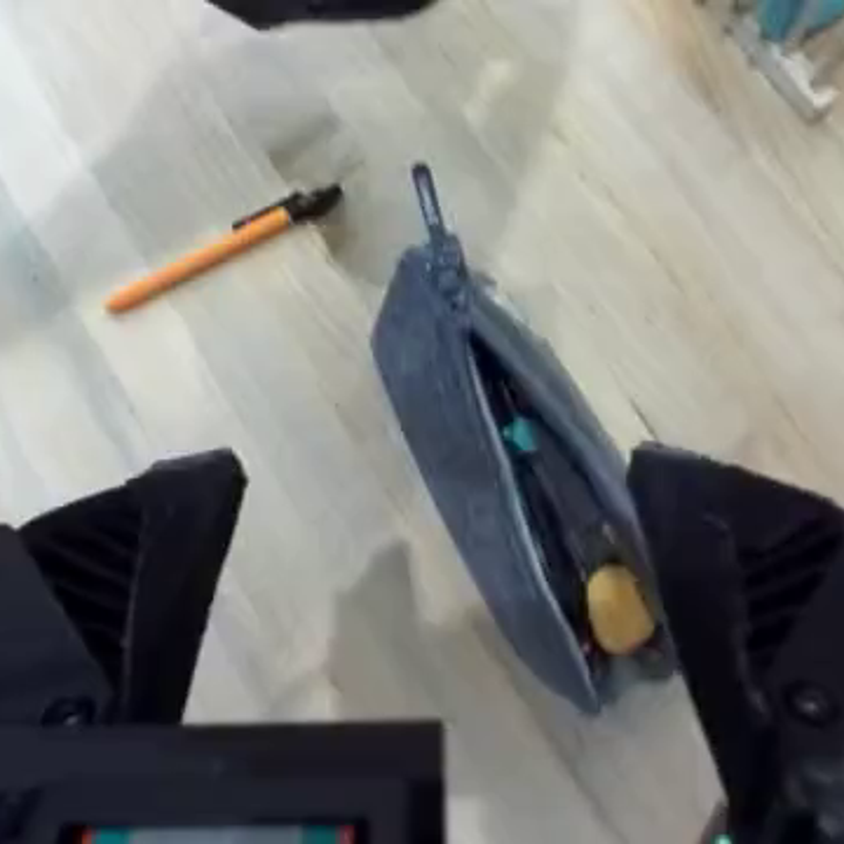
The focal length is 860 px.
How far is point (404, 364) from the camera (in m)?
0.415
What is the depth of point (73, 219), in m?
0.491
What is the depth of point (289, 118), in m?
0.497
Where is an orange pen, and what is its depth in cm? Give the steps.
Pixel: (266, 223)
Endpoints: (109, 301), (341, 188)
Apparent size = √((341 − 109)² + (301 − 188)²) = 258 px
Physical size ≈ 14.3 cm
Distance = focal length × physical size / apparent size = 860 × 14.3 / 258 = 47.7 cm
